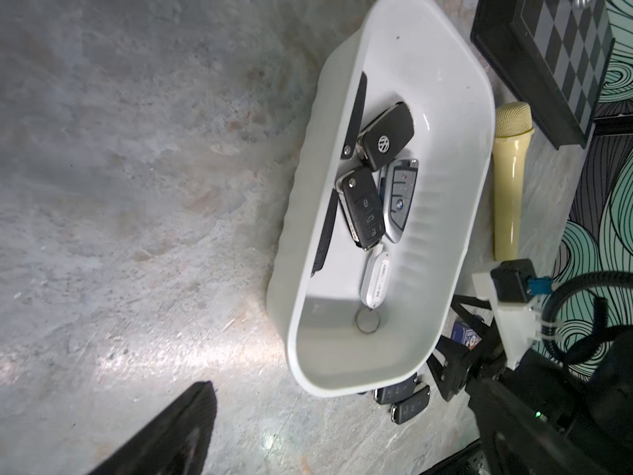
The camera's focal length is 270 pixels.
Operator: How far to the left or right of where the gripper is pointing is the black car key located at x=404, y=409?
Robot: Around 7.6 cm to the right.
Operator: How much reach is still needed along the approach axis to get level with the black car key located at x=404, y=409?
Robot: Around 14.3 cm to go.
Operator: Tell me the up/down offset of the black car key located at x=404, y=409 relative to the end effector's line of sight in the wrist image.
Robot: That's 23.5 cm down, gripper frame.
